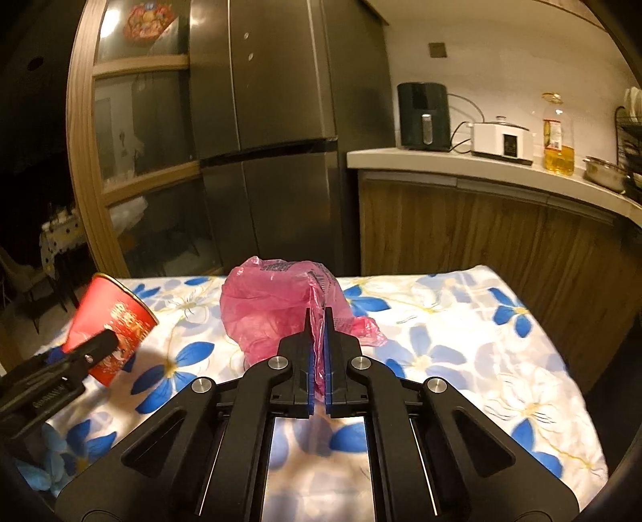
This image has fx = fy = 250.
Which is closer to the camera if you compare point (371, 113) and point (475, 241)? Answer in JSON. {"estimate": "point (475, 241)"}
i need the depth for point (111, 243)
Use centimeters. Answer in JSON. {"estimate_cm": 74}
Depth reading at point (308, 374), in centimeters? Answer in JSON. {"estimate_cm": 8}
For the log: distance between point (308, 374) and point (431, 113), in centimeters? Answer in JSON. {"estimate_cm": 101}
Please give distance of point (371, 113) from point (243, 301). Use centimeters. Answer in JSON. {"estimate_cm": 93}
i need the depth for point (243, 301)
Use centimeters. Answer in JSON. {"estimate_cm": 14}
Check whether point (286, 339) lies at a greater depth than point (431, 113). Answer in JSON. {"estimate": false}
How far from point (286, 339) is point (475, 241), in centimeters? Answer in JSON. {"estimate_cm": 70}
